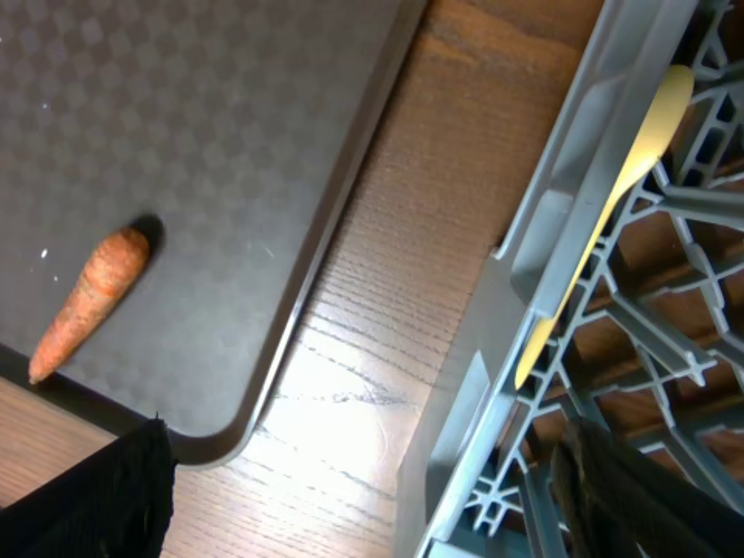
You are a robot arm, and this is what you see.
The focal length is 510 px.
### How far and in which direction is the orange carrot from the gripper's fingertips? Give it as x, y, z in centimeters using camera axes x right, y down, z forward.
(-13.0, -4.1, 17.7)

